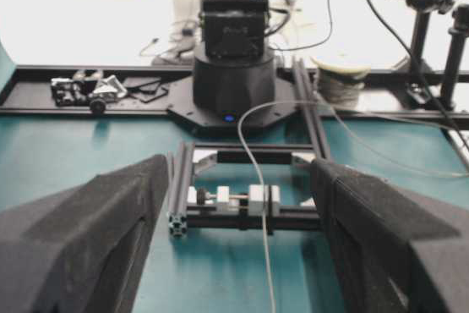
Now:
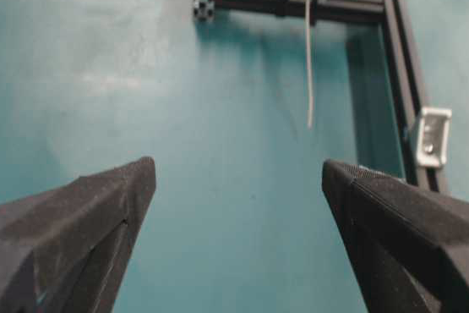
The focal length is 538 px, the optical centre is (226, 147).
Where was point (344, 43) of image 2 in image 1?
[299, 246]
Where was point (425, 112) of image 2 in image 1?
hidden
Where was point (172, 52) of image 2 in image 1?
[153, 268]
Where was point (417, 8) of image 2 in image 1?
hidden
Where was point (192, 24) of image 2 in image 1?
[169, 242]
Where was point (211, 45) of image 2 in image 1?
[186, 258]
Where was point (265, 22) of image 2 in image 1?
[232, 234]
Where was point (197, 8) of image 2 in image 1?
[172, 227]
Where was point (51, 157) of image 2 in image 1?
out of view
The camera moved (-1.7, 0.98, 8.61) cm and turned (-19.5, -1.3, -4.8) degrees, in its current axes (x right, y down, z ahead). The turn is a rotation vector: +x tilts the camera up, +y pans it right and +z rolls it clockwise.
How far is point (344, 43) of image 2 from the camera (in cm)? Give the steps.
In image 1: (299, 246)
Lens distortion: small
Without the rotation = (299, 246) rotated by (19.5, 1.3, 4.8) degrees = (310, 68)
Shift in x = 310 - 344 = -34 px
Pixels from centre = 310 - 226 = 84 px
Depth = (focal length * move right - pixels from centre * move ahead) / shift = (538 * (-1.7) - 84 * 8.61) / (-34) = (-914.6 - 723.24) / (-34) = -1637.84 / (-34) = 48.2 cm
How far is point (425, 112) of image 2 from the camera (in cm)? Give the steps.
In image 1: hidden, so can't triangulate
Depth by eye ≈ 34.7 cm
